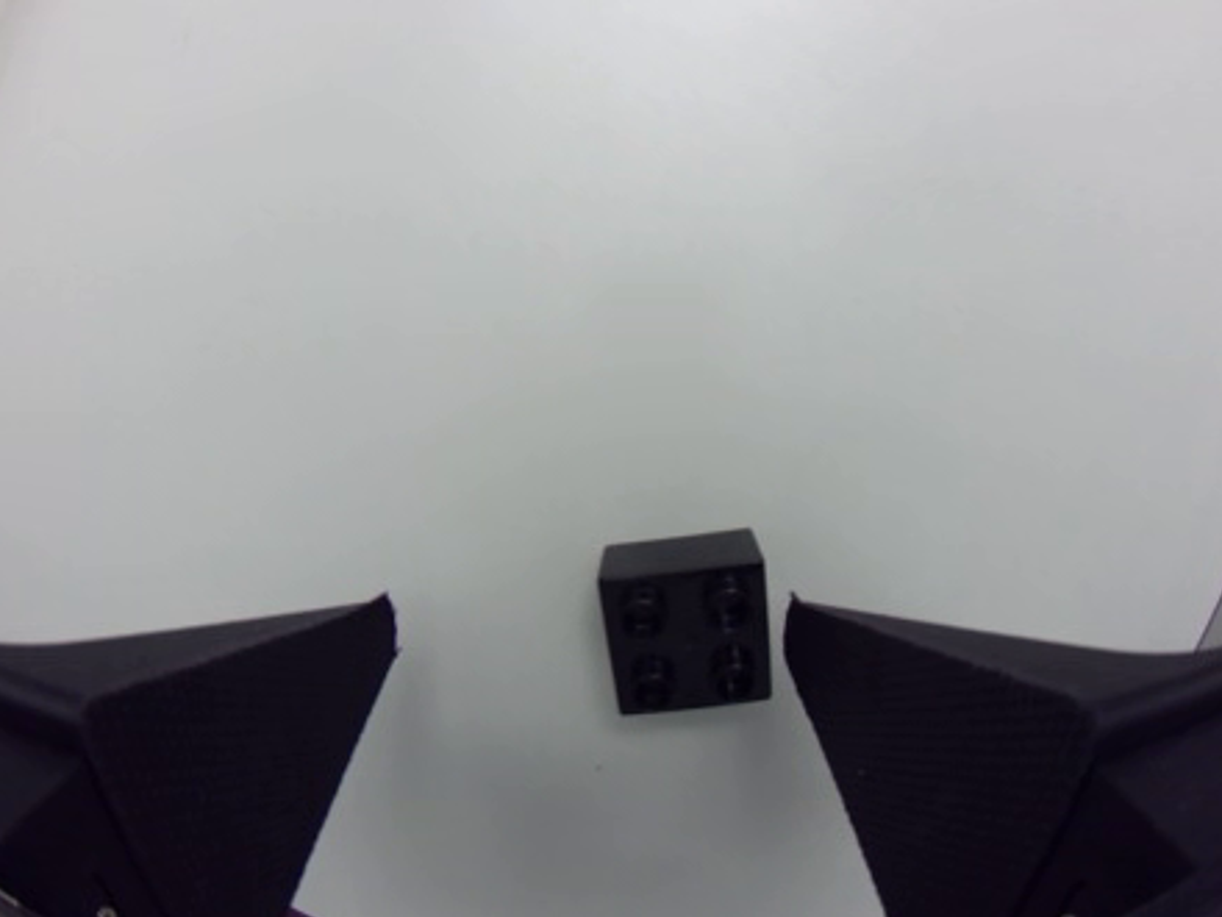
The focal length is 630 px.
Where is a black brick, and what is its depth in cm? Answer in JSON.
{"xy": [681, 623], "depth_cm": 11.5}
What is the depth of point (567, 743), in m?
0.146
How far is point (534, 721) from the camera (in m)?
0.145
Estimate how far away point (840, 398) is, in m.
0.122
